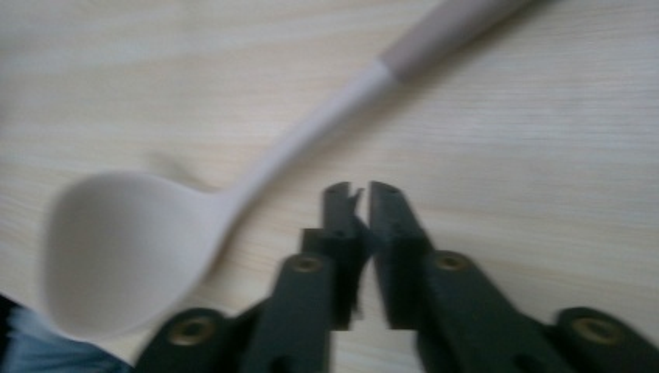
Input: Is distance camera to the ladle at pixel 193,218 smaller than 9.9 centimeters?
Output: no
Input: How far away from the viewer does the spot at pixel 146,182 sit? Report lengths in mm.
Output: Its depth is about 213 millimeters.
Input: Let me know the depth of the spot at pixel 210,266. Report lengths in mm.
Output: The depth is 217 millimeters.
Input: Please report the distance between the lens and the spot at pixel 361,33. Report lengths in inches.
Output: I'd estimate 6.4 inches.
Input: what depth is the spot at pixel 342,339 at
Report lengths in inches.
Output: About 6.6 inches from the camera.
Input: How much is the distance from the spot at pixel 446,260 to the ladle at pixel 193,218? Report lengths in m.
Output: About 0.176 meters, straight-line.
